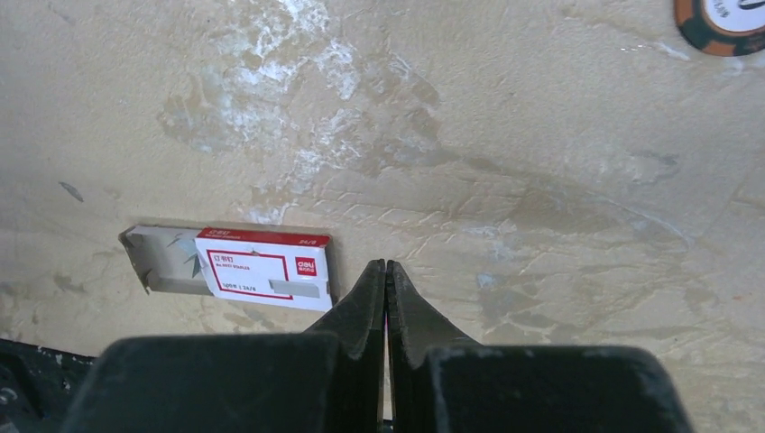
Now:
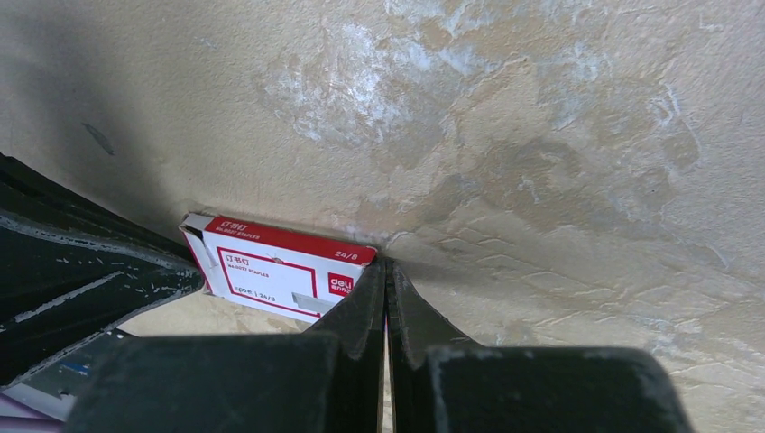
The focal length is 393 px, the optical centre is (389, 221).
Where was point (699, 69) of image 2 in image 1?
[407, 38]
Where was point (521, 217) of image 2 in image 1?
[356, 170]
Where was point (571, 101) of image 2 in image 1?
[347, 78]
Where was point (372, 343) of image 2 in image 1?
on the gripper
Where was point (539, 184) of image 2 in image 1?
[356, 142]
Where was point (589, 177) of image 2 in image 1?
[383, 127]
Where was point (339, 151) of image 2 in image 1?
[225, 154]
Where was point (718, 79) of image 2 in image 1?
[421, 41]
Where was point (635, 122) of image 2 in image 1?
[390, 81]
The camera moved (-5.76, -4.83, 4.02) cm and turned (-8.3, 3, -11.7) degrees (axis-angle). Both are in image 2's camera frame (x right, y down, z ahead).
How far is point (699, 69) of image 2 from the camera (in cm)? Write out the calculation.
Same point in image 1: (407, 38)
Lens distortion: small
Without the rotation = (407, 38) rotated by (8.3, -3, 11.7) degrees = (433, -29)
Disparity in x = 433 − 699 = -266 px
Pixels from centre = 433 − 389 = 44 px
Depth = (focal length × move right − pixels from centre × move ahead) / disparity = (393 × (-5.76) − 44 × 4.02) / (-266) = (-2263.68 − 176.88) / (-266) = -2440.56 / (-266) = 9.2 cm
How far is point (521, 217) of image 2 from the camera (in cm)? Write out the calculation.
Same point in image 1: (356, 170)
Lens distortion: small
Without the rotation = (356, 170) rotated by (8.3, -3, 11.7) degrees = (351, 102)
Disparity in x = 351 − 521 = -170 px
Pixels from centre = 351 − 389 = -38 px
Depth = (focal length × move right − pixels from centre × move ahead) / disparity = (393 × (-5.76) − (-38) × 4.02) / (-170) = (-2263.68 − (-152.76)) / (-170) = -2110.92 / (-170) = 12.4 cm
